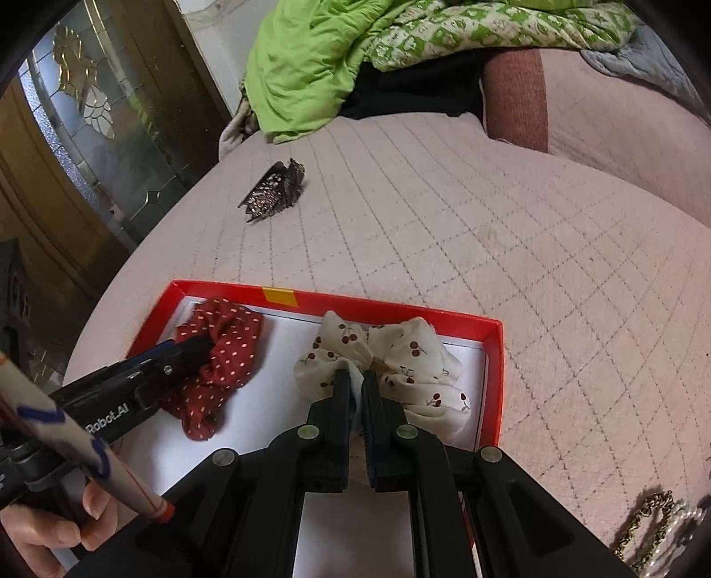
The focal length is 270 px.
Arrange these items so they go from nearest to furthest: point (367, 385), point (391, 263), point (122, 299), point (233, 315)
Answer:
point (367, 385) → point (233, 315) → point (391, 263) → point (122, 299)

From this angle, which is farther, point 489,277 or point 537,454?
point 489,277

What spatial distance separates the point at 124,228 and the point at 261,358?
802 millimetres

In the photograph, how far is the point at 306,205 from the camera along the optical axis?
0.279 meters

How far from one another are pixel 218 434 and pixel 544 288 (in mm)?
238

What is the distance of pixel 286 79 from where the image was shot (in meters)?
0.333

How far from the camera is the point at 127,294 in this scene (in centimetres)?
29.7

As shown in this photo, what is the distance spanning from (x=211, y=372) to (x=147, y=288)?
238 mm

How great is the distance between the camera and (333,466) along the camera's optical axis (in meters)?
0.064

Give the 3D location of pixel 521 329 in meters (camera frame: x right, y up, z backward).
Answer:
(0.106, -0.014, -0.146)

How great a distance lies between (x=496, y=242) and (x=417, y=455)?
0.185 m

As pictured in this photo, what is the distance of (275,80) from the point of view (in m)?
0.340

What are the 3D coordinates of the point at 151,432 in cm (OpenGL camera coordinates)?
(-15.4, -9.7, -15.3)

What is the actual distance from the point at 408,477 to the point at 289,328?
5.29 inches

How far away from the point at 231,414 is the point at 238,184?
35.3 cm

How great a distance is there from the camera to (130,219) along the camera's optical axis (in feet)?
1.974

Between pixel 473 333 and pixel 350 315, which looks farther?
pixel 350 315

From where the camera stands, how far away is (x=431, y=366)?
119 mm

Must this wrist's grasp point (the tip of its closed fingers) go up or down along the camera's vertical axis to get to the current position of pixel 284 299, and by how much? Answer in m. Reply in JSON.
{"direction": "up", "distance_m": 0.041}

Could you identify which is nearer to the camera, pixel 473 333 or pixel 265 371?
pixel 473 333

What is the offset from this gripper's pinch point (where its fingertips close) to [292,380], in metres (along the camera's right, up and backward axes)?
(-0.036, -0.007, -0.028)

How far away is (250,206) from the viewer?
0.263m

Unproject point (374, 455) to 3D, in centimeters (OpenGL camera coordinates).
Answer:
(0.7, -4.1, -6.8)

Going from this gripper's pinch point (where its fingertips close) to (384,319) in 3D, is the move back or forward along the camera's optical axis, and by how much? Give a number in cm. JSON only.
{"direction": "forward", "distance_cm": 2.2}

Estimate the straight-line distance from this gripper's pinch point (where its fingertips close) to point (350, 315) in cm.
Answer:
4.5

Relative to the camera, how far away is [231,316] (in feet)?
0.535

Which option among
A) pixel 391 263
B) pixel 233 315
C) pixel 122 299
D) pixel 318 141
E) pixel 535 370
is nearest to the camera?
pixel 535 370
